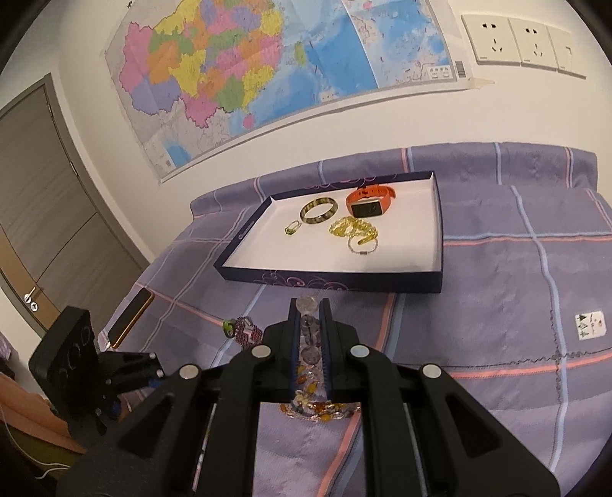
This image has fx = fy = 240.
Seen from the camera, the spot at x=203, y=178 lies at a depth of 0.637 m.
The depth of the spot at x=451, y=118 is 0.292 m.
From the viewpoint of this photo, the spot at x=472, y=376 is 0.124 m away.
The distance from the camera to the spot at x=452, y=343 is 0.152 m.
Of the spot at x=382, y=194 and the spot at x=304, y=111, nearest the camera position is the spot at x=382, y=194.
The scene depth at the spot at x=271, y=53 is 0.321 m.
The spot at x=271, y=53 lies at a distance from the spot at x=304, y=111 of about 0.137 m.
Measured in 3D, the distance from the spot at x=452, y=343 to the spot at x=382, y=194 is 0.243 m.
